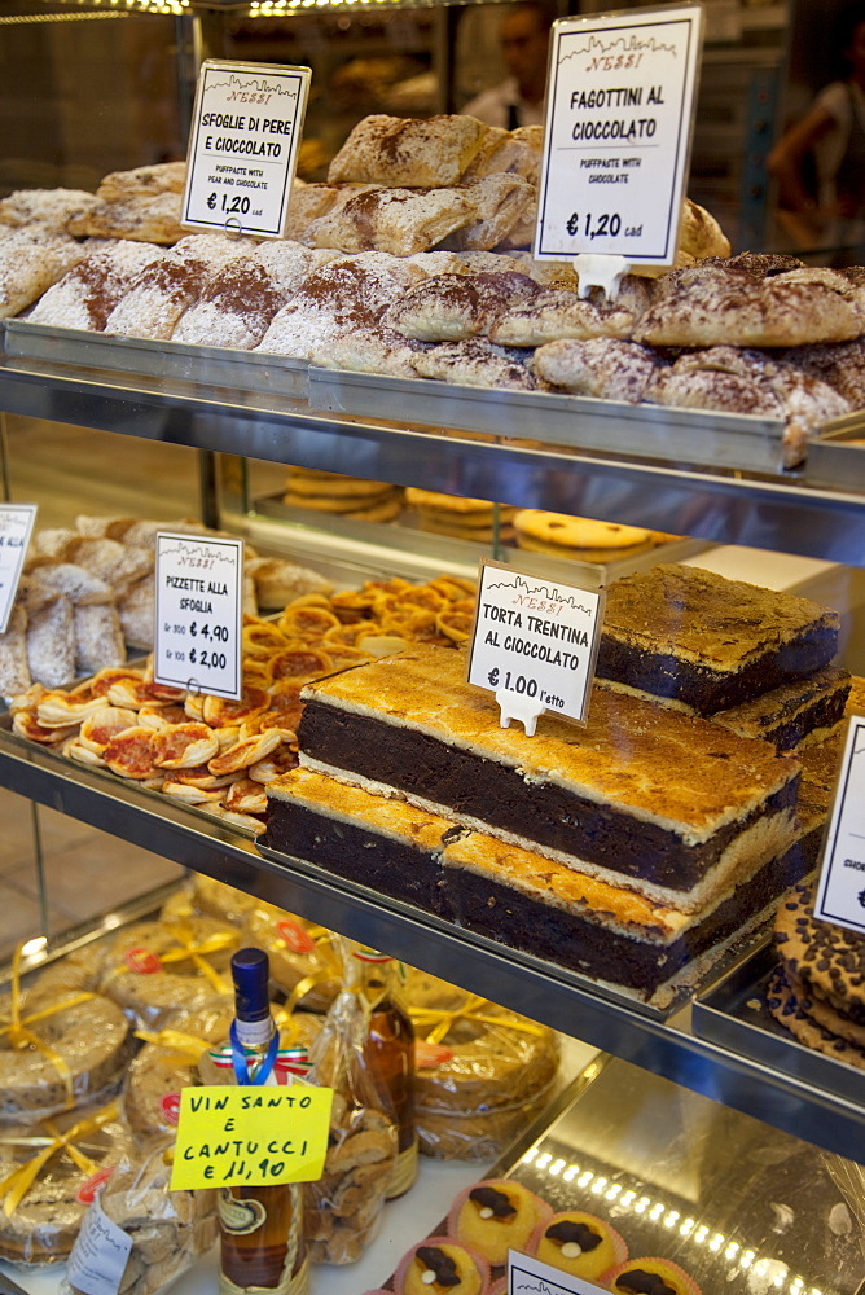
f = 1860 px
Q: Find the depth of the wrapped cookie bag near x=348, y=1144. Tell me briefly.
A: 1.51 m.
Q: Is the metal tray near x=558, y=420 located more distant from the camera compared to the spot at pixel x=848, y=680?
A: Nope
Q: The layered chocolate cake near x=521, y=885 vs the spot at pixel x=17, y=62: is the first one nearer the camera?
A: Yep
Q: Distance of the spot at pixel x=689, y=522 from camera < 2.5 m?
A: Yep
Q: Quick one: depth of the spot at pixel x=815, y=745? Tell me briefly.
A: Looks like 1.28 m.
